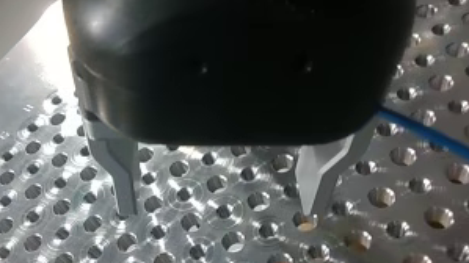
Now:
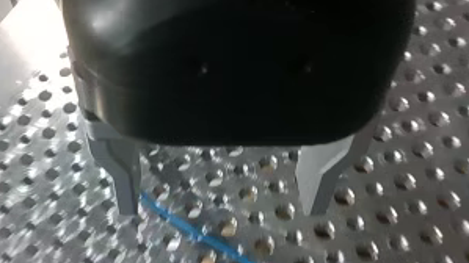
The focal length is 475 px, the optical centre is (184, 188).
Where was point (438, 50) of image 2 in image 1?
out of view
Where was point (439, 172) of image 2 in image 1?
out of view
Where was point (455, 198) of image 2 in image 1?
out of view
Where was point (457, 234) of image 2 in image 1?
out of view
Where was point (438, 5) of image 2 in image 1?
out of view
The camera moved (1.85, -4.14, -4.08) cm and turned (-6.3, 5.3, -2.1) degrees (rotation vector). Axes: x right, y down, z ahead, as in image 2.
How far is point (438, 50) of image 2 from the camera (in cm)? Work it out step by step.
Same point in image 1: out of view, so can't triangulate
Estimated depth ≈ 25.2 cm
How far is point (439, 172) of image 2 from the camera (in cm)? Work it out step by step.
Same point in image 1: out of view, so can't triangulate
Estimated depth ≈ 22.3 cm
